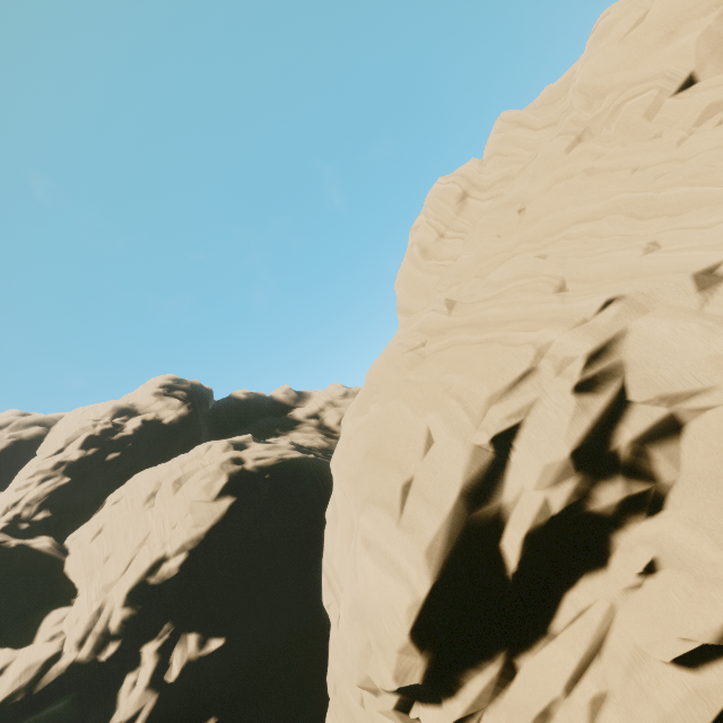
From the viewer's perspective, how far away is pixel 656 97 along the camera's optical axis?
13.8 m

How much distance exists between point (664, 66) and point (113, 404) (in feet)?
269

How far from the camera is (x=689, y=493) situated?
7230 mm

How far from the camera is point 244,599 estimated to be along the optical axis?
1583 inches

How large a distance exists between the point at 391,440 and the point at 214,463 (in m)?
45.9

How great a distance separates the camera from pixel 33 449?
66.1m

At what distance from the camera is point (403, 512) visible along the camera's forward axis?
9188 mm

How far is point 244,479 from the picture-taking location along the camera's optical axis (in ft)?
159

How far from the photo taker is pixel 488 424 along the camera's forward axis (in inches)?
337

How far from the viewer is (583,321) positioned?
834cm

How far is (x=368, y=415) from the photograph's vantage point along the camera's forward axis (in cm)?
1188

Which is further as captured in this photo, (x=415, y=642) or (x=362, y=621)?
(x=362, y=621)

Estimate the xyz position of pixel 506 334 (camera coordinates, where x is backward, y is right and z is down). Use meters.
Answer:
(-9.29, 3.73, -0.68)

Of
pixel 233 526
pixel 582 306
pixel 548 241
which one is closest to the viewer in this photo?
pixel 582 306

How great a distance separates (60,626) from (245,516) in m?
20.6

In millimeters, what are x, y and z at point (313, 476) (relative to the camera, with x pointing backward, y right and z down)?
(-53844, -7151, 17079)

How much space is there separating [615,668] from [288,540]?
1810 inches

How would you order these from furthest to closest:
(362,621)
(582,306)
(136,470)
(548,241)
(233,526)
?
(136,470) → (233,526) → (548,241) → (362,621) → (582,306)

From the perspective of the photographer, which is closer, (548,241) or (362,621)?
(362,621)

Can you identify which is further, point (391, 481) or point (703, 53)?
point (703, 53)

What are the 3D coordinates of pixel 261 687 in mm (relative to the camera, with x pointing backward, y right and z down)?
(-37188, -10285, 33527)

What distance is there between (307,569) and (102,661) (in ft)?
70.8

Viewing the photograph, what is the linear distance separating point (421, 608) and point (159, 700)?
4271cm
